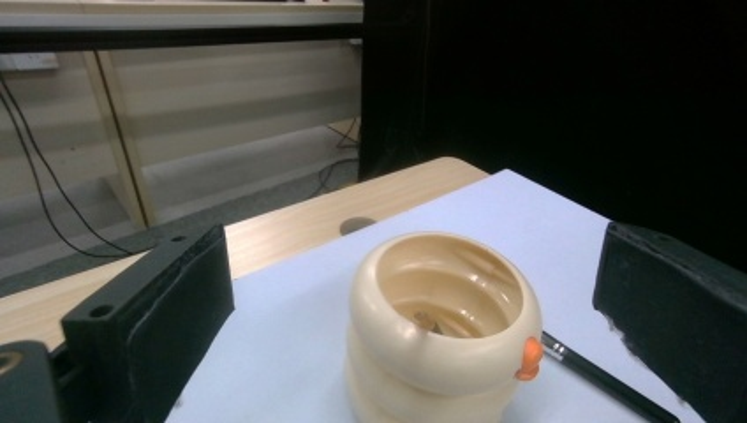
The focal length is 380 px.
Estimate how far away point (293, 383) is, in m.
0.249
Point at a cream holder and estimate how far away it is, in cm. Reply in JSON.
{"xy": [462, 291], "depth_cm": 24.8}
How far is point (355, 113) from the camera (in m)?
1.881
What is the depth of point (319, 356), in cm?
26.7
